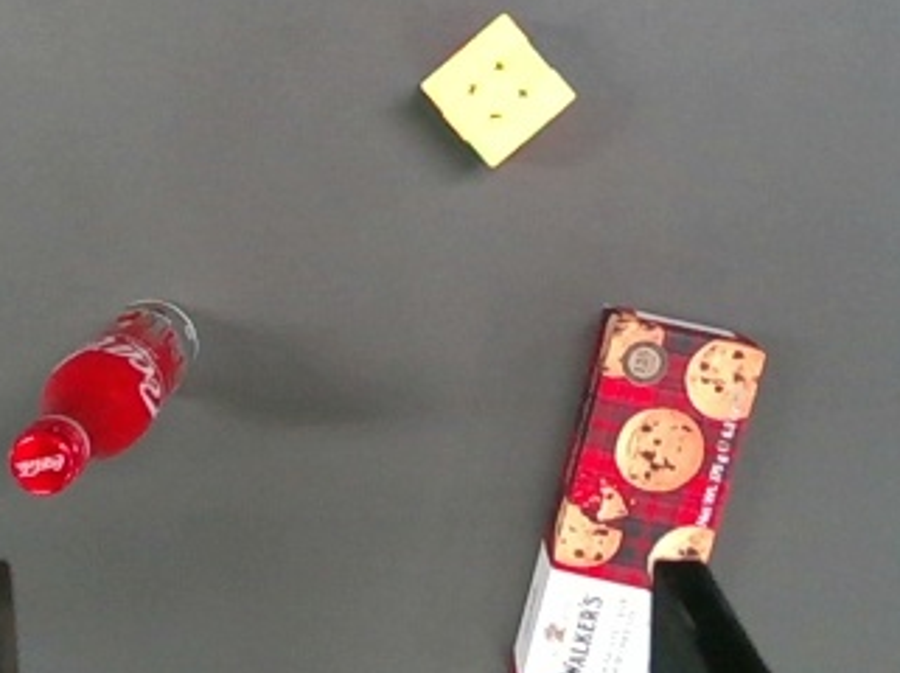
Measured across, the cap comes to 33 millimeters.
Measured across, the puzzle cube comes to 56 millimeters.
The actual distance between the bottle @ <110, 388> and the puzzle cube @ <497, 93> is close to 236 millimeters.
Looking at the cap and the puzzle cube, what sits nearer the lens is the cap.
